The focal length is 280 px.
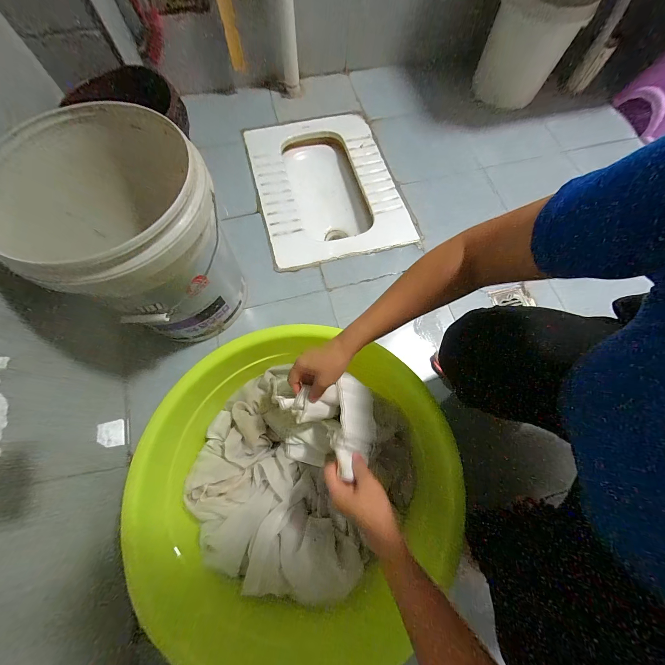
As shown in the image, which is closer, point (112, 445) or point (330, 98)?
point (112, 445)

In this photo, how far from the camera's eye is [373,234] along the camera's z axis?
83.5 centimetres

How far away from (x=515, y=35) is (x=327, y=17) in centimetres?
56.4

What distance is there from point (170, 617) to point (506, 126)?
1.543m

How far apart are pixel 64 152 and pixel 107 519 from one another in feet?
2.160

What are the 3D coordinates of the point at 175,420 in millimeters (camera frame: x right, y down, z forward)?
(-279, 155, 501)

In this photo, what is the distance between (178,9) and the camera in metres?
0.805

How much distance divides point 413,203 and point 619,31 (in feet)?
2.859

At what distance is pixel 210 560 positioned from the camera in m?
0.445

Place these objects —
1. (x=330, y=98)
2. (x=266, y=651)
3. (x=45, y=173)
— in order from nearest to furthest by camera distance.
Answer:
1. (x=266, y=651)
2. (x=45, y=173)
3. (x=330, y=98)

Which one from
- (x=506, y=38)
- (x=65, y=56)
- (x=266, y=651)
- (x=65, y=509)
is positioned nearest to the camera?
(x=266, y=651)

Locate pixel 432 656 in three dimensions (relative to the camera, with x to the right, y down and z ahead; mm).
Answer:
(91, 294, 257)

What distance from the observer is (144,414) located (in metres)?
0.651

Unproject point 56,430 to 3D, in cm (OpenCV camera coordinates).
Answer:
(-46.6, 16.6, 47.7)

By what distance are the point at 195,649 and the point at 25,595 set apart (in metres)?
0.234

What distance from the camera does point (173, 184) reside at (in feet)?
1.920

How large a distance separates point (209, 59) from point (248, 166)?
324 mm

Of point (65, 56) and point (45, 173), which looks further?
point (65, 56)

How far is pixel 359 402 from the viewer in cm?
46.8

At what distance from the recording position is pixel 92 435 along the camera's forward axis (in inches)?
21.42

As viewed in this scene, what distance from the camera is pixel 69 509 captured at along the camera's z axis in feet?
1.509

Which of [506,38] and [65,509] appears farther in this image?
[506,38]

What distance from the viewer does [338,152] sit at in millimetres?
985
